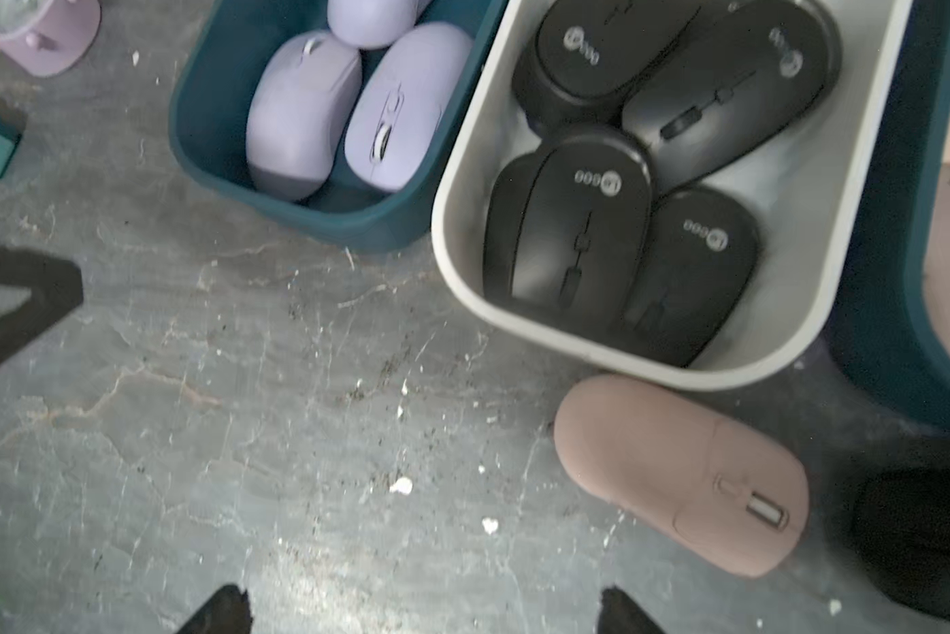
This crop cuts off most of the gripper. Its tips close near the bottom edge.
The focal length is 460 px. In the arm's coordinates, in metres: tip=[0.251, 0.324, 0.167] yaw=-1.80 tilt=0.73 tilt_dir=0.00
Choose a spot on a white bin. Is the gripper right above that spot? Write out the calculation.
White bin: at (844, 235)
Spot straight below the gripper: (489, 524)
Gap right in the picture ≈ 0.143 m
Gap up in the picture ≈ 0.107 m
Picture right, in the arm's axes = (cos(yaw), sin(yaw)) = (cos(-1.80), sin(-1.80)) = (-0.227, -0.974)
Picture up, in the arm's axes = (-sin(yaw), cos(yaw)) = (0.974, -0.227)
Move = gap right * picture right + gap up * picture up = 0.143 * (-0.227, -0.974) + 0.107 * (0.974, -0.227) = (0.072, -0.164) m
Goal = tip + move = (0.251, 0.324) + (0.072, -0.164) = (0.323, 0.160) m
Length of the move = sqrt(0.072^2 + (-0.164)^2) = 0.179 m
Lined up (within 0.02 m)? 0.179 >= 0.02, so no
